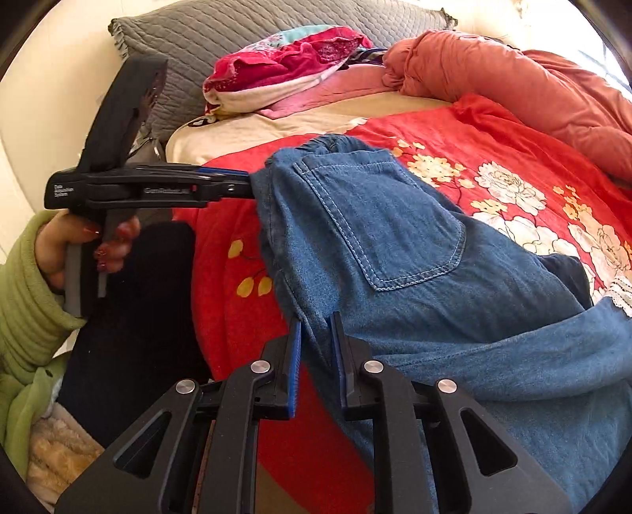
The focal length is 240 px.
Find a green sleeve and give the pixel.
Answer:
(23, 308)

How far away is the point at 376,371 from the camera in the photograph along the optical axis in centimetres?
7.3

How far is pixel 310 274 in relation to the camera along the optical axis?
12.7 cm

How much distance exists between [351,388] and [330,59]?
88.1 cm

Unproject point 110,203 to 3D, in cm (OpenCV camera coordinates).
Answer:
(-11.8, -3.3, 10.1)

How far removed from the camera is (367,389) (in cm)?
7.0

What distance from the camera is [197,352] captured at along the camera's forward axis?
6.97 inches

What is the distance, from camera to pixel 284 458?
11.3cm

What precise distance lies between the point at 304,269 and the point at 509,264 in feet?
0.41

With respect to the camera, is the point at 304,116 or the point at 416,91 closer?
the point at 304,116

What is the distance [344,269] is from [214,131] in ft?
1.86

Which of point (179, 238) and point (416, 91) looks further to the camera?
point (416, 91)

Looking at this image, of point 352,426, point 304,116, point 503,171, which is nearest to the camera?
point 352,426

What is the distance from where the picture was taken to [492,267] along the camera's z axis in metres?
0.12

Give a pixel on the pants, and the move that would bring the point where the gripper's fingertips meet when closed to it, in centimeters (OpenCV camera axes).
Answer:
(395, 253), offset (4.6, -4.1, 0.8)

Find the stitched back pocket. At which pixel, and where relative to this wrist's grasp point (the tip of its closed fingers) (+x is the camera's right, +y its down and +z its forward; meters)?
(379,221), offset (0.038, -0.061, 0.014)

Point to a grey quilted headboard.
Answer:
(221, 31)

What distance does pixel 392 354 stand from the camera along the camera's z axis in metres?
0.11

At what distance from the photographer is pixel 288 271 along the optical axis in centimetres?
12.8

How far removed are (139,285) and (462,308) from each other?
0.835 ft

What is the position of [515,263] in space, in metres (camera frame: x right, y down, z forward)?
(0.126, 0.001, 0.114)
